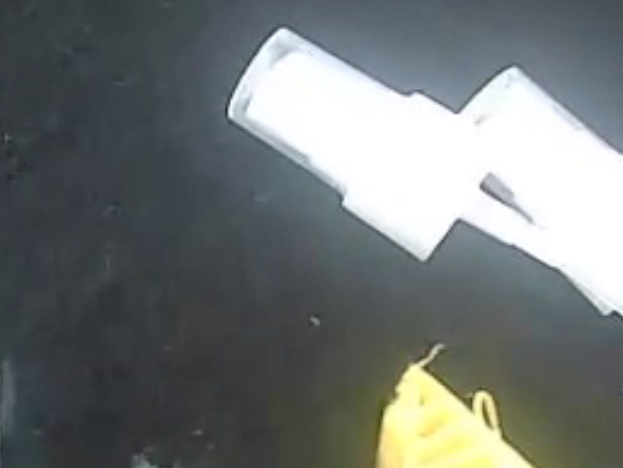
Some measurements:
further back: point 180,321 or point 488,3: Point 488,3
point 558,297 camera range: 20 cm
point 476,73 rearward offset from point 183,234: 3 cm
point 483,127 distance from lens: 18 cm
